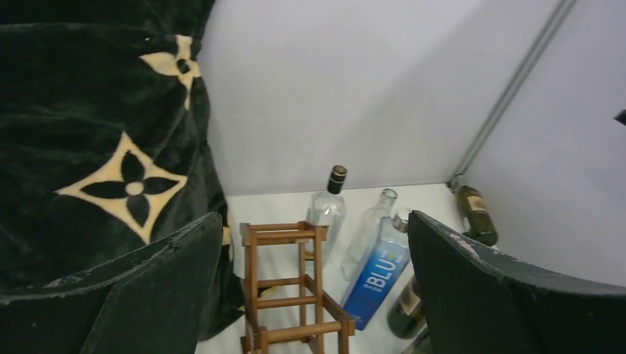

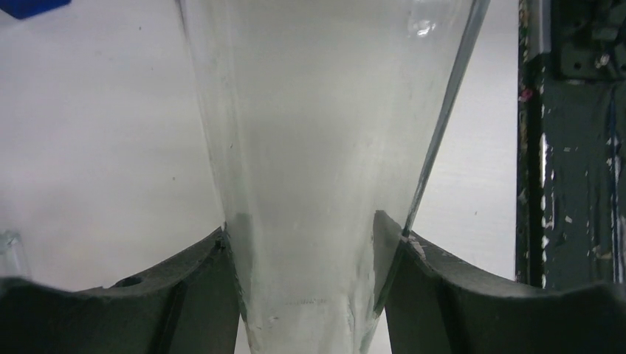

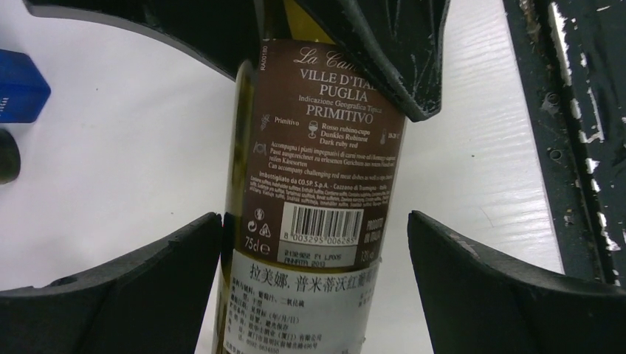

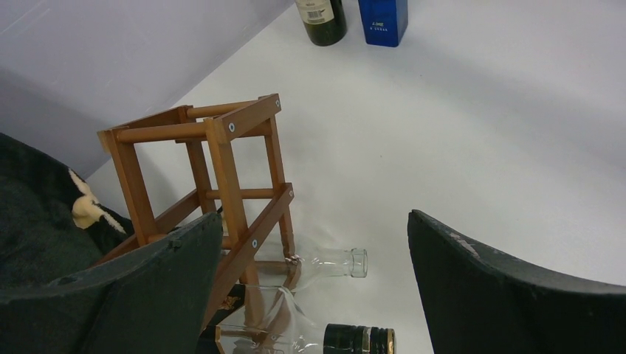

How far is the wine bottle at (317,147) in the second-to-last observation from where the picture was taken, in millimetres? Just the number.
105

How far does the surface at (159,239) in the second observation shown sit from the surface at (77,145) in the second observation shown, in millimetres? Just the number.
121

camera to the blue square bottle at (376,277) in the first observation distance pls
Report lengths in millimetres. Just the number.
537

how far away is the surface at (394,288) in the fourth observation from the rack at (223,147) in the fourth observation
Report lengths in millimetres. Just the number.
260

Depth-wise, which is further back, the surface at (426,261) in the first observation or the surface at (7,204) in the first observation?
surface at (7,204) in the first observation

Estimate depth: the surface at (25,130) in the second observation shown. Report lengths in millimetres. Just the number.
301

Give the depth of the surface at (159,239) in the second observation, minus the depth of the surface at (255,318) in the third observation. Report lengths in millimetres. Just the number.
167

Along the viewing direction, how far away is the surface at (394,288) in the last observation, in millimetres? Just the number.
381

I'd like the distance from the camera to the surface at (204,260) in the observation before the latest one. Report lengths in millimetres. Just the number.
123

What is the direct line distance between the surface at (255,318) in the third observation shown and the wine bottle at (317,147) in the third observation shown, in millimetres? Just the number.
68

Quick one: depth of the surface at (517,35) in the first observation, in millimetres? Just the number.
814

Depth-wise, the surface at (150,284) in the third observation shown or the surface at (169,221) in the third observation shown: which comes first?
surface at (150,284) in the third observation shown

